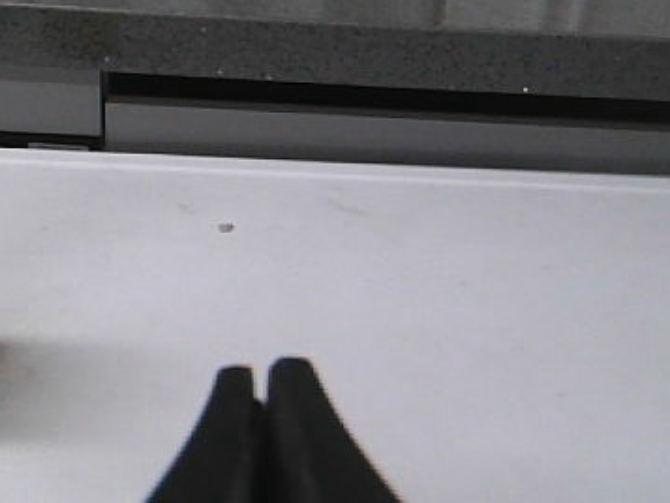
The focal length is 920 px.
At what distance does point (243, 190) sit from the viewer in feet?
1.82

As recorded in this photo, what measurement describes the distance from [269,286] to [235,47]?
0.16m

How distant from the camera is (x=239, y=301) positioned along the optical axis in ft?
1.50

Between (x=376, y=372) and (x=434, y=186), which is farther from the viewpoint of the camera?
(x=434, y=186)

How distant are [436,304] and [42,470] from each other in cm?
20.9

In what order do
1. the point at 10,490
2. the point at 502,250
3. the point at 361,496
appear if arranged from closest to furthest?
the point at 361,496 → the point at 10,490 → the point at 502,250

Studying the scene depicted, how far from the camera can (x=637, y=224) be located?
1.853 ft

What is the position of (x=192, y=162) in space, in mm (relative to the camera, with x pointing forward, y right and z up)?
(582, -91, 57)

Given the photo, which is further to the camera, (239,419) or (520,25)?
(520,25)

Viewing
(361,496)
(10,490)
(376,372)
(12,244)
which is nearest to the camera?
(361,496)

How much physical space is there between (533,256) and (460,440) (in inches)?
6.39

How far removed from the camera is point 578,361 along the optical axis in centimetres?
44.3

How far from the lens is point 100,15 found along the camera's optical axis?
0.53 m

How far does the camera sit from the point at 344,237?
20.44 inches

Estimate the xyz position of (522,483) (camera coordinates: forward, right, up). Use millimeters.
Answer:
(371, 71, -88)

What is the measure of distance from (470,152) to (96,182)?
0.795ft

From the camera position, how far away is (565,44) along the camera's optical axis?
0.56 metres

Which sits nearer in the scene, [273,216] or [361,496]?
[361,496]

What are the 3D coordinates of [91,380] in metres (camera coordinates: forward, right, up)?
(0.396, -0.105, -0.055)

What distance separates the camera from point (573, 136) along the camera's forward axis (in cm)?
61.1

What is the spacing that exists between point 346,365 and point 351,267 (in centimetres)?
8.2

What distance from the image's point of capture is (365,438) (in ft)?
1.26

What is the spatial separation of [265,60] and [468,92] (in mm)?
146
